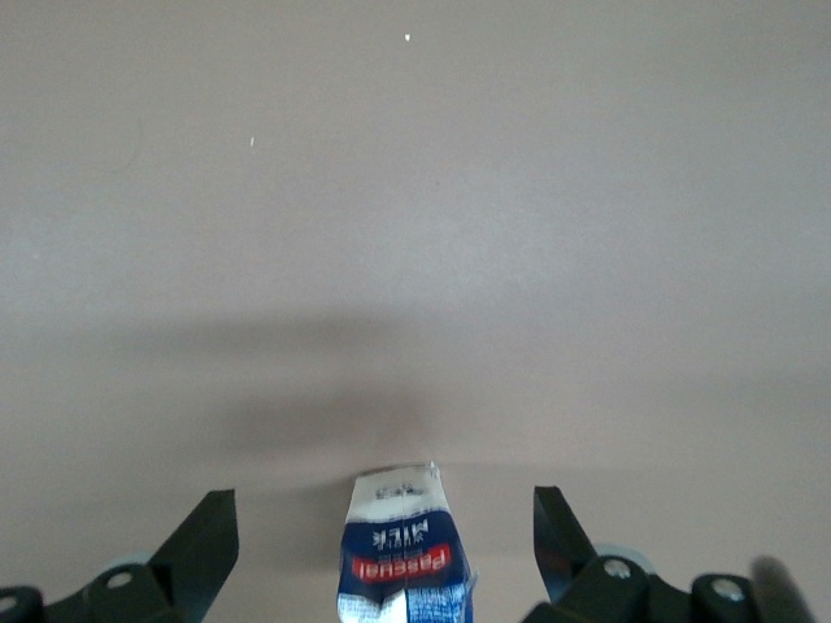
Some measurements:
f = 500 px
- camera-to-carton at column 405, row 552 distance: 283 mm
- lateral move to align with the carton: right: 5 mm
